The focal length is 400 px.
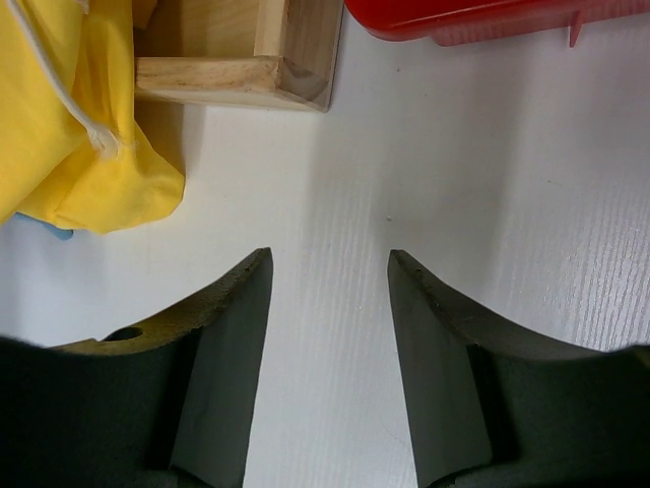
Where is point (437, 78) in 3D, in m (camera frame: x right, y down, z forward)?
(0.056, -0.087, 0.205)

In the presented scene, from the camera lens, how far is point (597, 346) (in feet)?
0.600

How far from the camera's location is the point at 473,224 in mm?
203

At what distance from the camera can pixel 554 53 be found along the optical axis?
7.08 inches

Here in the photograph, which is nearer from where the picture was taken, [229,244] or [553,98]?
[553,98]

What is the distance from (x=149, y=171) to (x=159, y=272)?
0.320 feet

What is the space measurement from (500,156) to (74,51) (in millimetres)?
213

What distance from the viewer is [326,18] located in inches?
8.25

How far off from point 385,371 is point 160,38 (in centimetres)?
26.6

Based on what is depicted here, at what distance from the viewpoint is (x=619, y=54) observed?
0.556 feet

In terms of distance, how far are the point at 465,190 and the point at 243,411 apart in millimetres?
150

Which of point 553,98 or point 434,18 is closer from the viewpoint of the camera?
point 434,18

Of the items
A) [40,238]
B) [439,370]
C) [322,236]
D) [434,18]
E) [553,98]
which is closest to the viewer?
[439,370]

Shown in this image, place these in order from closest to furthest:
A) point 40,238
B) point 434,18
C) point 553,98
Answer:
point 434,18, point 553,98, point 40,238

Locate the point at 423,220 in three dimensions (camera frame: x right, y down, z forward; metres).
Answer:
(0.050, -0.014, 0.215)

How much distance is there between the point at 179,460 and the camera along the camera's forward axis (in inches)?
2.86

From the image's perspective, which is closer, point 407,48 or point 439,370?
point 439,370

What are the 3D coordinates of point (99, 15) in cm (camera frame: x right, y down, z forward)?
(-11.6, -11.6, 19.8)

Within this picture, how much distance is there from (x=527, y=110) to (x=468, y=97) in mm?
29

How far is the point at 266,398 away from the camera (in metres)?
0.279

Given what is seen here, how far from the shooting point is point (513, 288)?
0.197 metres

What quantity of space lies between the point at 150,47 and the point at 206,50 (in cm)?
5.1

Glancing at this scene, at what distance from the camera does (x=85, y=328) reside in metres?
0.372
